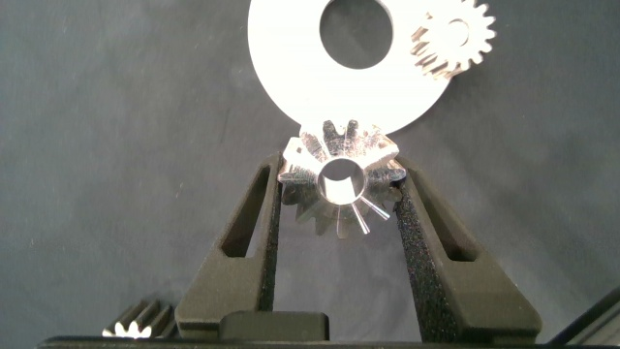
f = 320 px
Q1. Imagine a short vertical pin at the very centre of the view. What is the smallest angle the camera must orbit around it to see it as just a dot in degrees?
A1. Roughly 7°

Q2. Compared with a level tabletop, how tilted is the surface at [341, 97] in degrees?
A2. Roughly 7°

